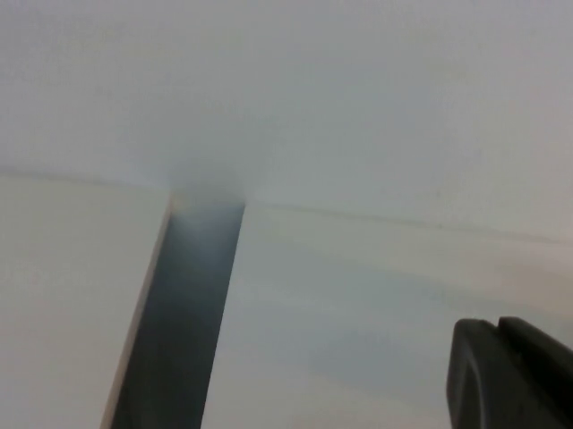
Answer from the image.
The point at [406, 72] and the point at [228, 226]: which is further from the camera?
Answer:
The point at [228, 226].
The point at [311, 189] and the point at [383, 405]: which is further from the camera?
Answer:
The point at [311, 189].
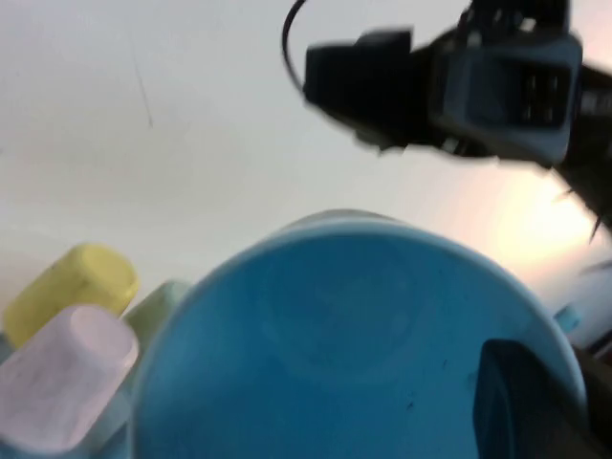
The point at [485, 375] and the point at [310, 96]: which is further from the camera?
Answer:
The point at [310, 96].
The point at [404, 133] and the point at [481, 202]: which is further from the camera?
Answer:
The point at [481, 202].
